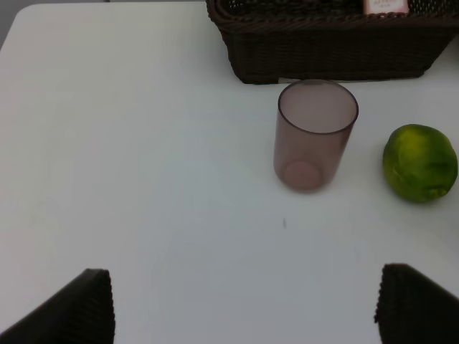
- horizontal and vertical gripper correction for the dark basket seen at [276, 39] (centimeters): right: 4, up: 3
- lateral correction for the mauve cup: right
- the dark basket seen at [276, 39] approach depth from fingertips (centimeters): 38
